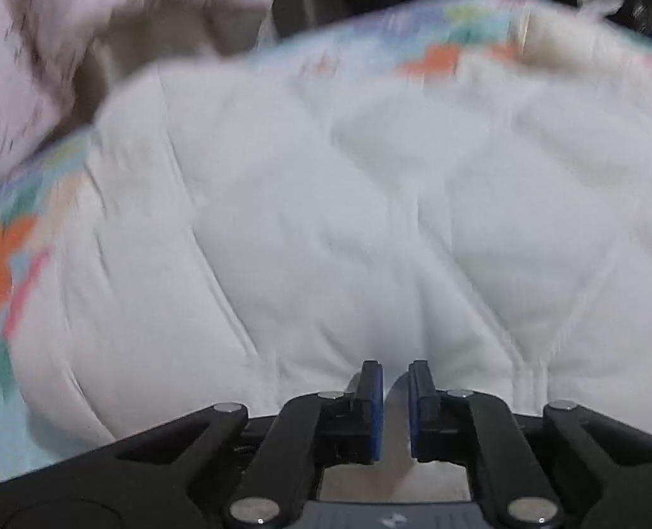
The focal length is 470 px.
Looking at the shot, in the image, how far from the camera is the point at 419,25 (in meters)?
0.575

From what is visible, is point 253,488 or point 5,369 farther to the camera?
point 5,369

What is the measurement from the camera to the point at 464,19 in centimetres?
56.9

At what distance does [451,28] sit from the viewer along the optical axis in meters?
0.552

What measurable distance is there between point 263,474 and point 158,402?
120 mm

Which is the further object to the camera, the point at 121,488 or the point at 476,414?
the point at 476,414

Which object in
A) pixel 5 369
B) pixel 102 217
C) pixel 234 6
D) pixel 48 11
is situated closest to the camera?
pixel 102 217

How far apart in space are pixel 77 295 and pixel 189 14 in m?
0.657

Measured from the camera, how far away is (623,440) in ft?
0.244

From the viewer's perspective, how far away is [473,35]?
52.6cm

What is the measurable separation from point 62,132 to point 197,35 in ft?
0.916

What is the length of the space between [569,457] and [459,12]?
66.8cm

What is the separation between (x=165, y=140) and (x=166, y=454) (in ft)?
0.715

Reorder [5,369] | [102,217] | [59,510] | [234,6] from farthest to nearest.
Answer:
[234,6], [5,369], [102,217], [59,510]

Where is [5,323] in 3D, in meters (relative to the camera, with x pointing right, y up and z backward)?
(-0.289, -0.049, -0.353)

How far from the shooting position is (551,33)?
0.303 m

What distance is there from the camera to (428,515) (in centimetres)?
6.0

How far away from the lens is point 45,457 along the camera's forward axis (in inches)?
9.97

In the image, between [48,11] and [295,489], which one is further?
[48,11]

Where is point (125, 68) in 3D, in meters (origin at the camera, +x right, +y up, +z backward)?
(-0.377, 0.353, -0.768)

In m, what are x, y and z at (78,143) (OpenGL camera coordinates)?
(-0.328, 0.156, -0.552)

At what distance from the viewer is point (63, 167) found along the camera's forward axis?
1.687ft

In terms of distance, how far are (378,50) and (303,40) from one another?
0.439ft
